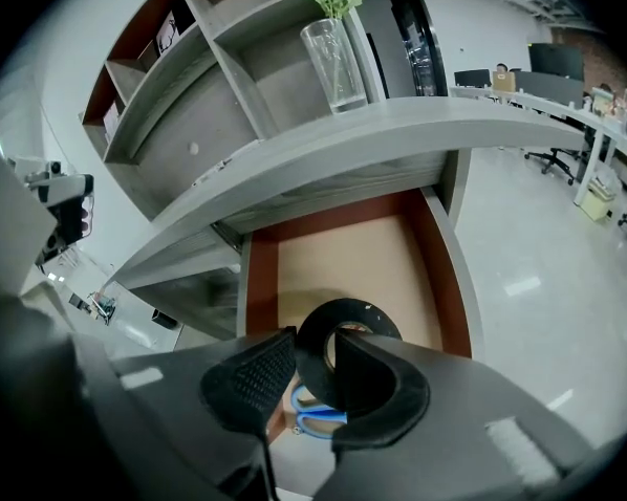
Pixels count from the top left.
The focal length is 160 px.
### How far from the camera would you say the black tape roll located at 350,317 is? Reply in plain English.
The black tape roll located at 350,317 appears at a camera distance of 108 mm.

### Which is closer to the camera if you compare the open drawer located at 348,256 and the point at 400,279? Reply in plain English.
Of the open drawer located at 348,256 and the point at 400,279, the lower depth value goes to the point at 400,279.

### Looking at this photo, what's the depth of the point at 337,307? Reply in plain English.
By my estimate, the point at 337,307 is 108 mm from the camera.

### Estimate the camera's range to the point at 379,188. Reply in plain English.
The distance from the camera to the point at 379,188 comes out to 117 mm.

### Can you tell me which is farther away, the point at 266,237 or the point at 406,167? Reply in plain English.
In terms of distance to the camera, between the point at 266,237 and the point at 406,167 the larger belongs to the point at 266,237.

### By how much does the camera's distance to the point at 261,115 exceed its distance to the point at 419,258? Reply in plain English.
The camera's distance to the point at 261,115 is greater than its distance to the point at 419,258 by 155 mm.

